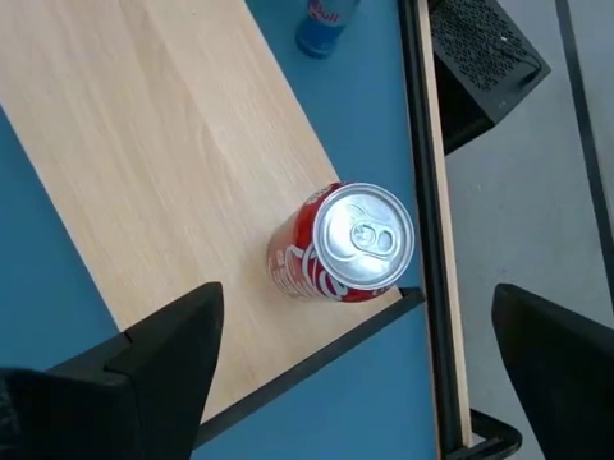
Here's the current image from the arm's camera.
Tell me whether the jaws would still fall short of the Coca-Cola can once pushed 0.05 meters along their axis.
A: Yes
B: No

A

